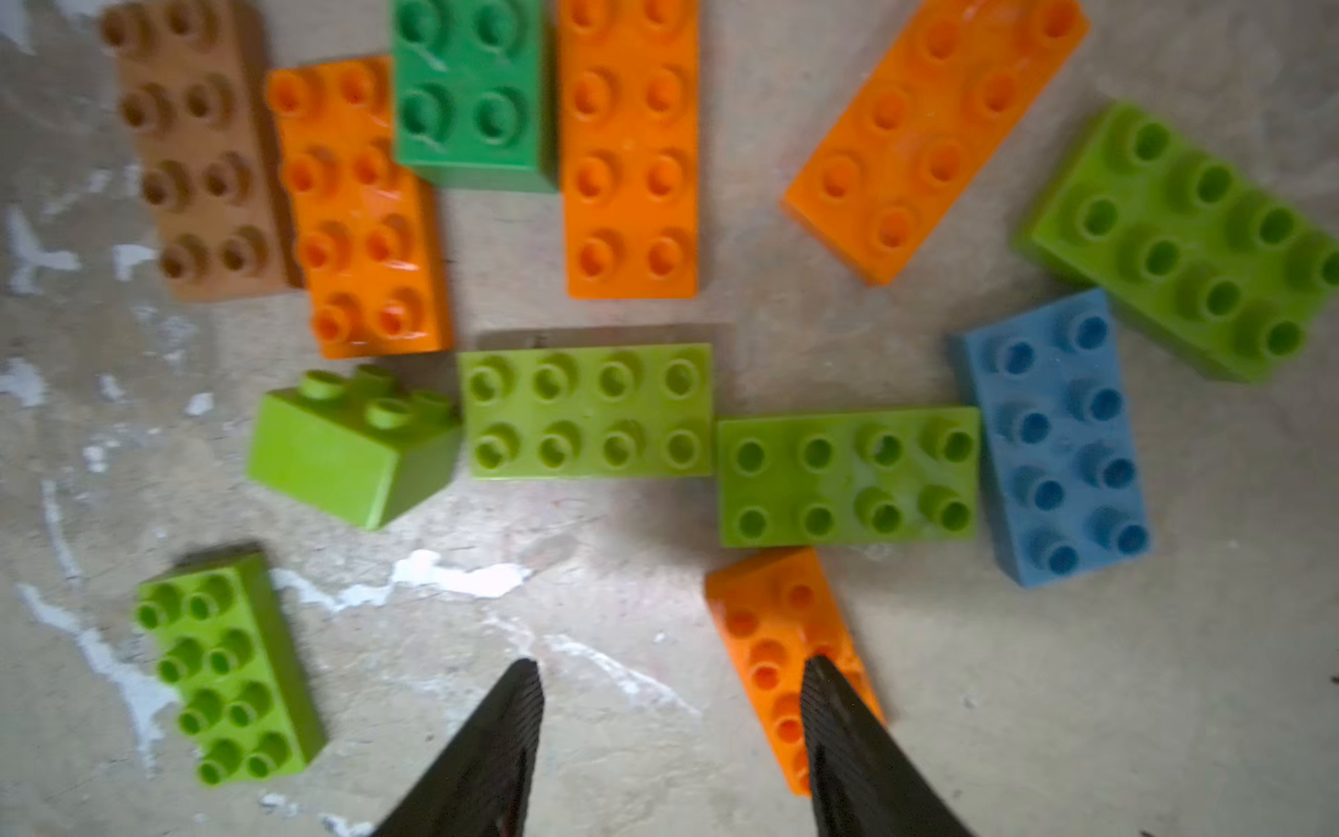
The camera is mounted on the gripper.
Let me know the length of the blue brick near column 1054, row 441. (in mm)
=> 61mm.
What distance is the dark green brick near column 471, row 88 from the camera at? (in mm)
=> 100mm.
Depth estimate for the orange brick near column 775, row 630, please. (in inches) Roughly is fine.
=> 5in.
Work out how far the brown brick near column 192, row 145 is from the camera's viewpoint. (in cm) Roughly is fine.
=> 12cm.
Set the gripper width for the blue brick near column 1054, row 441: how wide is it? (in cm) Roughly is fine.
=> 3cm.
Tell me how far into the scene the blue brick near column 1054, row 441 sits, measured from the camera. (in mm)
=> 113mm.
